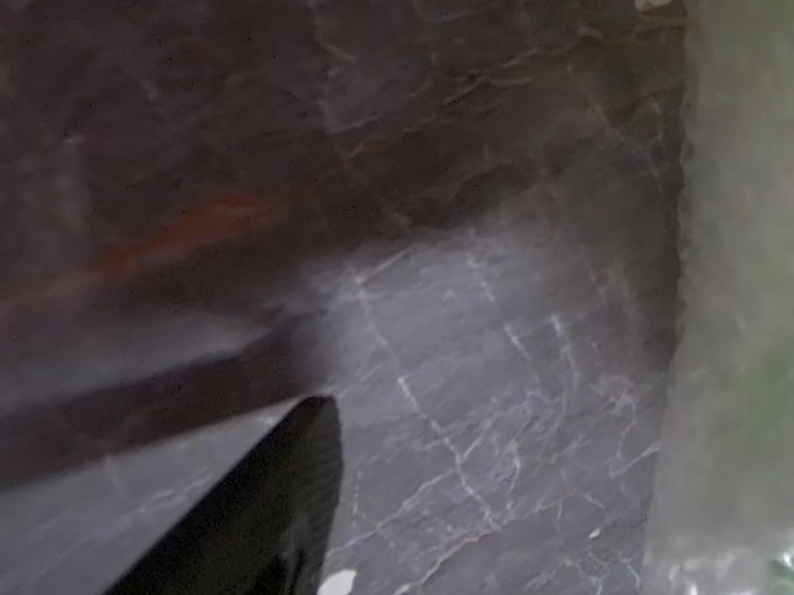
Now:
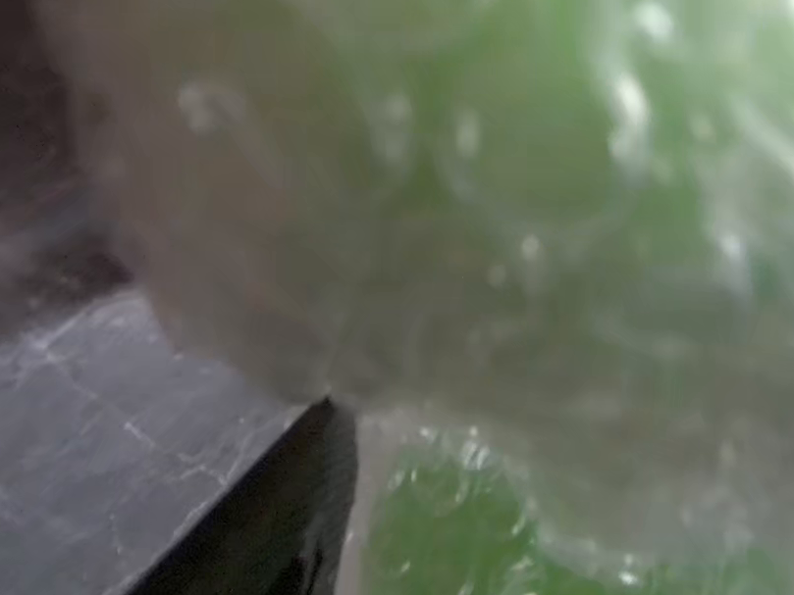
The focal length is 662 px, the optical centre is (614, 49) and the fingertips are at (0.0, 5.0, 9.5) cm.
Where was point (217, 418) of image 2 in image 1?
[473, 391]
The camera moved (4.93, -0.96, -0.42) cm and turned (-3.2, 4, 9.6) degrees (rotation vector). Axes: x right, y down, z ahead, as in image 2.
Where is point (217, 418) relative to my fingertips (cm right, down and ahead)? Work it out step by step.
In image 1: (473, 391)
Lens distortion: small
Without the rotation = (473, 391) rotated by (3.2, -4, -9.6) degrees = (484, 372)
Disparity in x = 484 - 217 = 267 px
Pixels from centre = 484 - 614 = -130 px
Depth = (focal length * move right - pixels from centre * move ahead) / disparity = (662 * 4.93 - (-130) * (-0.42)) / 267 = (3263.66 - 54.6) / 267 = 3209.06 / 267 = 12.0 cm
Right of the camera ~ -7.2 cm
Down from the camera ~ 6.3 cm
From the fingertips = (right, down, depth) - fingertips = (-7.2, 6.3, 12.0) - (0.0, 5.0, 9.5) = (-7.2, 1.3, 2.5) cm
Is that point where the fingertips would close? no
